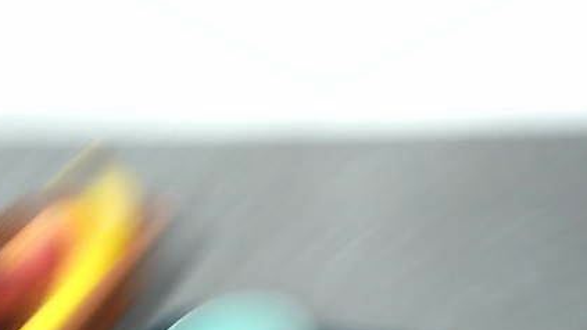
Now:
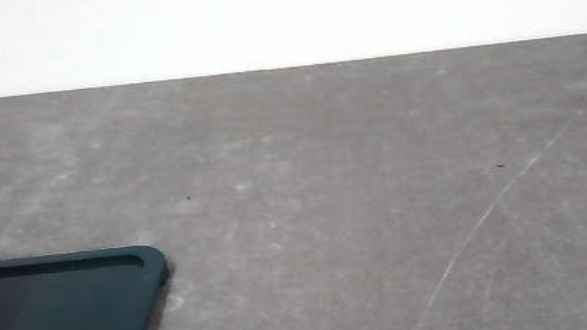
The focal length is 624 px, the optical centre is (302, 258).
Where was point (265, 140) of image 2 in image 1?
[537, 227]
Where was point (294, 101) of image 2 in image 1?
[567, 176]
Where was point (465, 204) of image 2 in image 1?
out of view
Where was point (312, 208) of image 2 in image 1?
[583, 327]
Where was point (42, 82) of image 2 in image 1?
[332, 119]
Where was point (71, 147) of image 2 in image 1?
[361, 204]
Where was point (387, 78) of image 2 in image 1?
out of view
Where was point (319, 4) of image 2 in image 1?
out of view
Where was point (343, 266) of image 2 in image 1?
out of view
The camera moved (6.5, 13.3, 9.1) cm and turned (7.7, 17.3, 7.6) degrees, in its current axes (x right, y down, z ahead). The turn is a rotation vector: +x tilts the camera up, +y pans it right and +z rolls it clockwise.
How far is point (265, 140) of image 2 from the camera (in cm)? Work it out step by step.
Same point in image 1: (537, 227)
Lens distortion: small
Corrected for the turn = (537, 227) rotated by (-7.7, -17.3, -7.6) degrees = (338, 294)
Parallax in y = 294 − 140 = 154 px
Pixels from centre = 294 − 258 = 36 px
Depth = (focal length × move down − pixels from centre × move ahead) / parallax = (624 × 13.3 − 36 × 9.1) / 154 = (8299.2 − 327.6) / 154 = 7971.6 / 154 = 51.8 cm
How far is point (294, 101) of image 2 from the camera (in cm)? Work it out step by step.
Same point in image 1: (567, 176)
Lens distortion: small
Corrected for the turn = (567, 176) rotated by (-7.7, -17.3, -7.6) degrees = (357, 244)
Parallax in y = 244 − 101 = 143 px
Pixels from centre = 244 − 258 = -14 px
Depth = (focal length × move down − pixels from centre × move ahead) / parallax = (624 × 13.3 − (-14) × 9.1) / 143 = (8299.2 − (-127.4)) / 143 = 8426.6 / 143 = 58.9 cm
